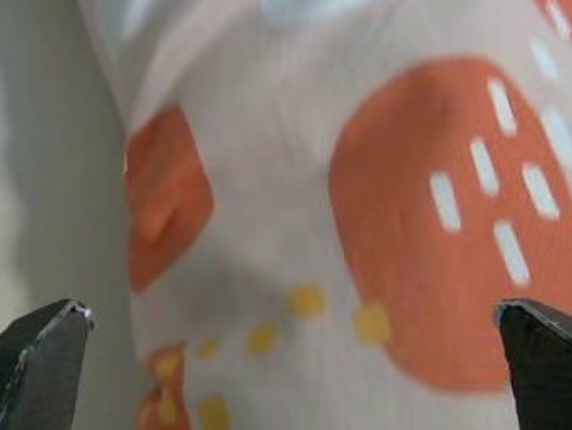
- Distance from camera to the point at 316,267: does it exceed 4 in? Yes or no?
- Yes
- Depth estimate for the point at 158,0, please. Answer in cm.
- Around 25.5 cm
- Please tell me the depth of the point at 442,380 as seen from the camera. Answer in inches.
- Around 6.3 in
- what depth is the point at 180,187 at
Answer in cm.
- Around 21.8 cm
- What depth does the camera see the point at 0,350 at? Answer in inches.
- Around 3.4 in
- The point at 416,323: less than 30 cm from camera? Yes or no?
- Yes
